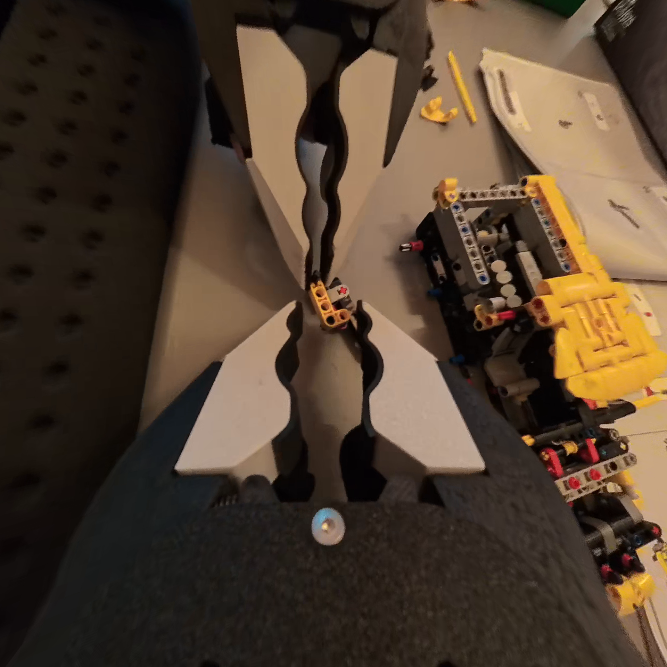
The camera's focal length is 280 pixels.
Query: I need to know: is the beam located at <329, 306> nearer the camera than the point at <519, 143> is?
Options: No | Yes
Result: Yes
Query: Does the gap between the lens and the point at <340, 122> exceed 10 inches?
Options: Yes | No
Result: No
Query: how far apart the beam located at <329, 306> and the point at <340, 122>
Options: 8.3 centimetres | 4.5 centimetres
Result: 8.3 centimetres
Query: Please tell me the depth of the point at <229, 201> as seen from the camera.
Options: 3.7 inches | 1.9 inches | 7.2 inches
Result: 7.2 inches
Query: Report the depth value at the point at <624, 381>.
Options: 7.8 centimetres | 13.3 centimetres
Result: 13.3 centimetres
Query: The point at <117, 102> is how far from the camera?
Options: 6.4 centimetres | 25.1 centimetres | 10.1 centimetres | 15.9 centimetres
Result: 15.9 centimetres
